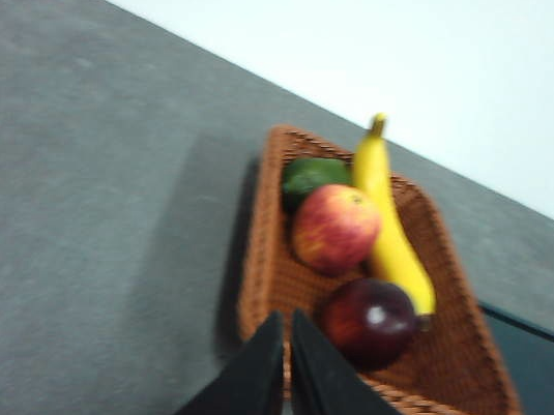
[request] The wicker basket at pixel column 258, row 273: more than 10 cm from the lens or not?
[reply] yes
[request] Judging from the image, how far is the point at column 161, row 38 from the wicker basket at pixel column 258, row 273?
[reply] 49.0 cm
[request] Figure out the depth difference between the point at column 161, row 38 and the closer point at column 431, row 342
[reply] 29.2 cm
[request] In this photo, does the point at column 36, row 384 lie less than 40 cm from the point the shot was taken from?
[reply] yes
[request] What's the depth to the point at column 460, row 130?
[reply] 77.6 cm
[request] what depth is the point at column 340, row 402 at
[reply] 7.9 cm
